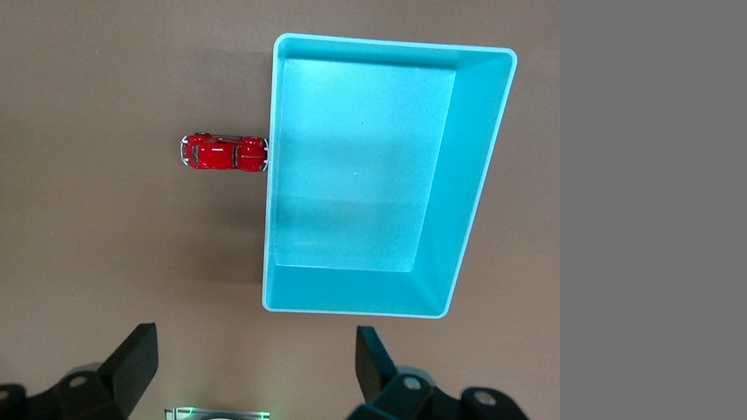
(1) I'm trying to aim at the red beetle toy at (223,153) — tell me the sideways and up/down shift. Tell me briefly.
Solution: You'd go 6.1 cm to the left and 10.1 cm up.
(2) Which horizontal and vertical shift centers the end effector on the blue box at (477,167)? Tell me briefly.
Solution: Shift 23.4 cm to the right and 8.4 cm up.
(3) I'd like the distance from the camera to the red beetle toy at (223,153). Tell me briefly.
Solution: It's roughly 42.8 cm from the lens.
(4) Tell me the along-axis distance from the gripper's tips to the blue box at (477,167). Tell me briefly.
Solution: 22.5 cm from the fingertips.
